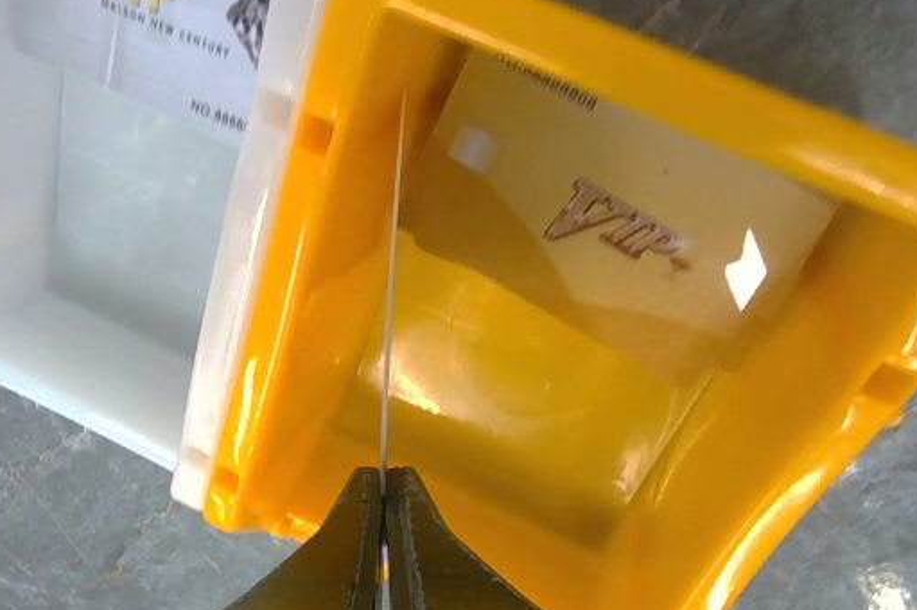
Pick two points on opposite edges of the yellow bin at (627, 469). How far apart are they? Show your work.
True size ≈ 12.0 cm
Edge pixels: (272, 228), (904, 400)
Size in pixels = √((904 - 272)² + (400 - 228)²) = 655 px
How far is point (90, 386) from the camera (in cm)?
25.4
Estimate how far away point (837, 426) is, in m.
0.138
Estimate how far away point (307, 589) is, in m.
0.085
